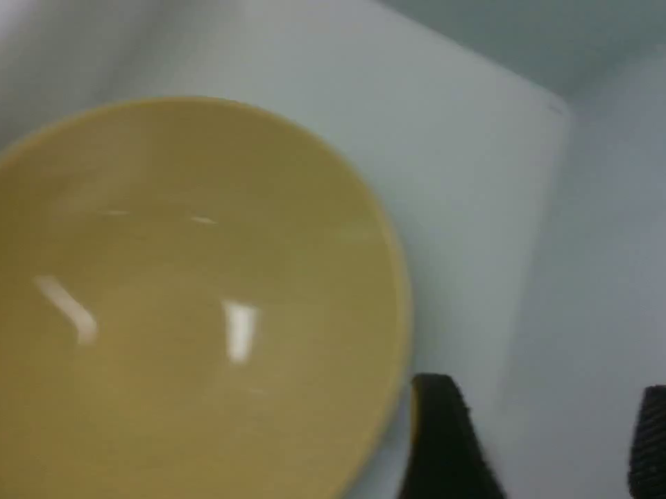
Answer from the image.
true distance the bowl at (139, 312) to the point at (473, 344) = 21.9 cm.
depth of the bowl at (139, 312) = 33.7 cm.
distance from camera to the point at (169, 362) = 33.7 cm.
